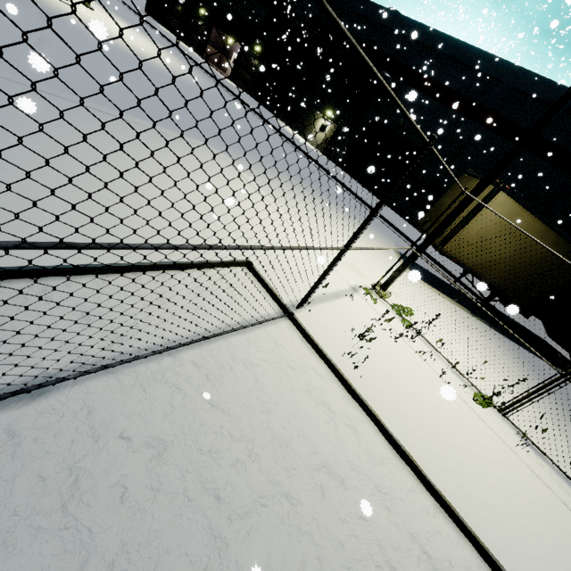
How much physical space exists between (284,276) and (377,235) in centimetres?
991

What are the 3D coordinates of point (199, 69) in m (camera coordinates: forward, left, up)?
(25.88, 7.80, 19.61)

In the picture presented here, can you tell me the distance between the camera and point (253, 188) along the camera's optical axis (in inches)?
319

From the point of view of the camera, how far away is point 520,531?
3.63 metres

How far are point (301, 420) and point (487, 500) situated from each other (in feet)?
9.16

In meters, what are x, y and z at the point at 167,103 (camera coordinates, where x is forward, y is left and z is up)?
(10.97, 4.54, 6.98)

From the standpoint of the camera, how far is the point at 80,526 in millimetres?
1791

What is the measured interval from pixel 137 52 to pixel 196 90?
3.43 meters

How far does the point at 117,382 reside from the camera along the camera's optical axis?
253cm

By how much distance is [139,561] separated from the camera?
1813 millimetres

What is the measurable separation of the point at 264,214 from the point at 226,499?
5.88 metres

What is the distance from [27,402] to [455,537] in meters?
4.43

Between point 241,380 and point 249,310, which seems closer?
point 241,380

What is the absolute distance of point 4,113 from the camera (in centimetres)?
435

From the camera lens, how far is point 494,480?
411cm

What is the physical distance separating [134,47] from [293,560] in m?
22.7

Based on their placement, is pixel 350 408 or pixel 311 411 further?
pixel 350 408

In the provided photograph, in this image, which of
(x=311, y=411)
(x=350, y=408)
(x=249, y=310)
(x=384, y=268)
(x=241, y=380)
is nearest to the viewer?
(x=241, y=380)

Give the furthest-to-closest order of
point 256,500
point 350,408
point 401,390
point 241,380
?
point 401,390
point 350,408
point 241,380
point 256,500

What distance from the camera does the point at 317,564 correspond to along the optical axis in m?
2.32

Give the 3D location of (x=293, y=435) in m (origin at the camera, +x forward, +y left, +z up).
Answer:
(3.06, -0.08, -1.61)

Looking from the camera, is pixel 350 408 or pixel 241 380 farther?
pixel 350 408

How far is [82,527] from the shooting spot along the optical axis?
5.88 ft
